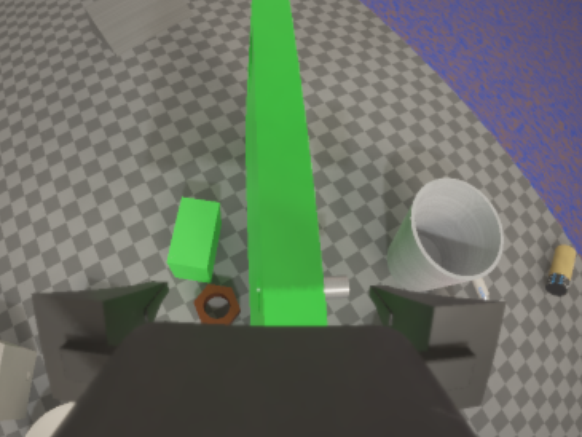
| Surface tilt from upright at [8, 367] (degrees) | 1 |
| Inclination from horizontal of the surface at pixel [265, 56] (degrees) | 0 |
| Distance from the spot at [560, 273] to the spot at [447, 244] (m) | 0.141 |
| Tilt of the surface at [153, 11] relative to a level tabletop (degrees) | 31 |
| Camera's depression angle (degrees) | 65 |
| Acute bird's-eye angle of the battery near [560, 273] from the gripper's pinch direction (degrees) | 56 |
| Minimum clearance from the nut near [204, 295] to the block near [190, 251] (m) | 0.005 |
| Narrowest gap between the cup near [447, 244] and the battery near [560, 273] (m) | 0.123 |
